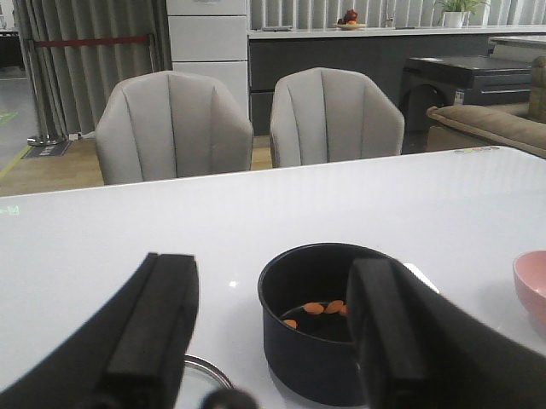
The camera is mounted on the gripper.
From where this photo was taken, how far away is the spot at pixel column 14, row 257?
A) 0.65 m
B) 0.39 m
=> A)
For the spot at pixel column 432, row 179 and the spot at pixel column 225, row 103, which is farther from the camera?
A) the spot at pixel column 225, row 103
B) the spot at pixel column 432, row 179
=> A)
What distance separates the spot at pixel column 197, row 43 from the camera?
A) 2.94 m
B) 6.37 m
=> A)
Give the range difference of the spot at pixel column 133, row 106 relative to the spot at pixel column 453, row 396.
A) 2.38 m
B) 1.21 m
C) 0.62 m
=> B)
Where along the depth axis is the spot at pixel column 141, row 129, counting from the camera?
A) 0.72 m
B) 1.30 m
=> B)
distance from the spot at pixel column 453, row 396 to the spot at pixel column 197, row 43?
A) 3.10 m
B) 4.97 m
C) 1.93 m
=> A)
